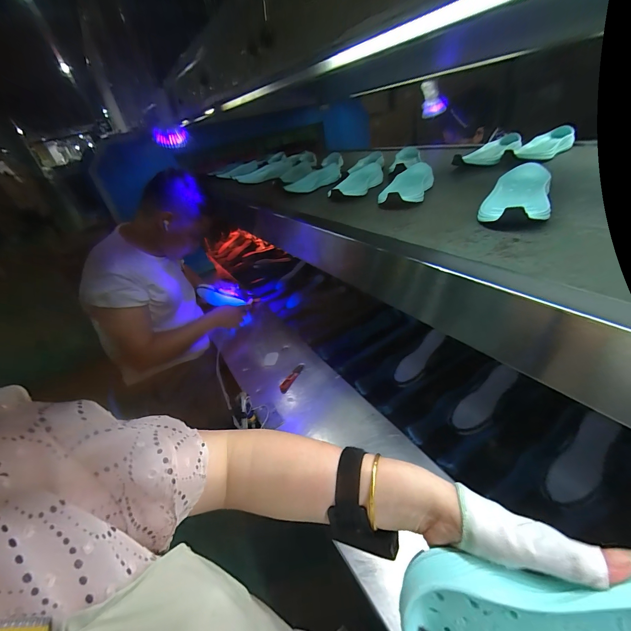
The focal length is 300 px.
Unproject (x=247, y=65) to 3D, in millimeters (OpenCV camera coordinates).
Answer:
(-83, -304, 366)

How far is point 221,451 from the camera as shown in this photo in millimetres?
290

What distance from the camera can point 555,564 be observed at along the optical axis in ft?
0.628

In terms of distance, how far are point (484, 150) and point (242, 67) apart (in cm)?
70.4

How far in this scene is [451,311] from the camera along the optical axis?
41.6 cm

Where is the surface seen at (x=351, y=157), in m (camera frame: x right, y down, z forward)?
(0.142, -0.629, 1.200)

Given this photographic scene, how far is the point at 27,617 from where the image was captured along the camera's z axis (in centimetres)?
12.2

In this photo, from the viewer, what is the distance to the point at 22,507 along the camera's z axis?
13.7 cm

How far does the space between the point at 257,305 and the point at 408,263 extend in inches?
34.62

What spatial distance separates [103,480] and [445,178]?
0.854 metres

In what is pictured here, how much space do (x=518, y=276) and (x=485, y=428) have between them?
1.497 ft

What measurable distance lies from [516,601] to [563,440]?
0.520m

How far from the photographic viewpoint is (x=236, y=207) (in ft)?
3.035

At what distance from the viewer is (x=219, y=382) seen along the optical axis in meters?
0.937

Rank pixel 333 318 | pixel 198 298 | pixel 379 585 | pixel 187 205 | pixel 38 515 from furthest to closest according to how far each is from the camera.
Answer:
1. pixel 198 298
2. pixel 333 318
3. pixel 187 205
4. pixel 379 585
5. pixel 38 515

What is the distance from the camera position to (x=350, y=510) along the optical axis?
263 millimetres

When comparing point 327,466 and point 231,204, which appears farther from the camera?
point 231,204

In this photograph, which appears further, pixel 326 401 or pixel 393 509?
pixel 326 401

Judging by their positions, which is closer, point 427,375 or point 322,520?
point 322,520

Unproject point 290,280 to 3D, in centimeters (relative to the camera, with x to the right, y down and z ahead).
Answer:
(-11.7, -16.1, 138.3)

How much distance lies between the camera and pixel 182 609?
157 millimetres

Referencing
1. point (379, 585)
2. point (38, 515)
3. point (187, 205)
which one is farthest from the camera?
point (187, 205)

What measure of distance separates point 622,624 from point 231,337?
1.015 meters
